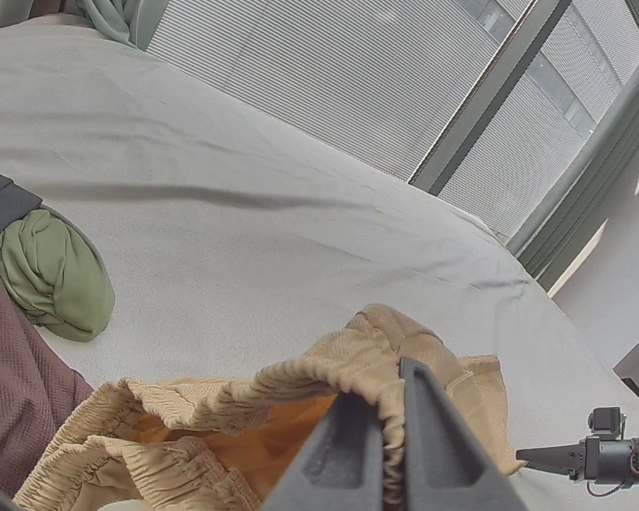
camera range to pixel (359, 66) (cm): 113.4
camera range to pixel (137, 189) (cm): 43.8
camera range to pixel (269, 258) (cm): 49.2
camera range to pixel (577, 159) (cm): 138.2
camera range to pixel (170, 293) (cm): 35.6
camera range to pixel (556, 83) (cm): 116.4
